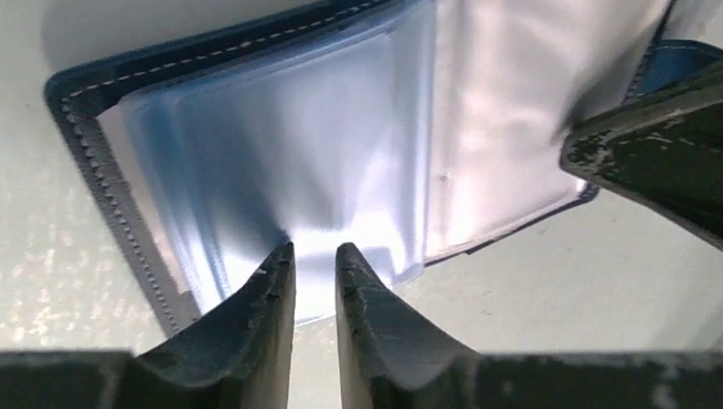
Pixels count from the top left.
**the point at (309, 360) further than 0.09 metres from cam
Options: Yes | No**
Yes

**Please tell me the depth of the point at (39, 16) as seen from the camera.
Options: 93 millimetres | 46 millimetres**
93 millimetres

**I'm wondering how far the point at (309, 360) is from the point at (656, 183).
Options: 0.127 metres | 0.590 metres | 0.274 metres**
0.127 metres

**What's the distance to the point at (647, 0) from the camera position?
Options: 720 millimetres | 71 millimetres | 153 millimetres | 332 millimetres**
153 millimetres

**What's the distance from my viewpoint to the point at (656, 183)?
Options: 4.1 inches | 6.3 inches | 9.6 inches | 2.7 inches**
6.3 inches

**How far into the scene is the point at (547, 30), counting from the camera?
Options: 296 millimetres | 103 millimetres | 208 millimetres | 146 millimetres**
146 millimetres

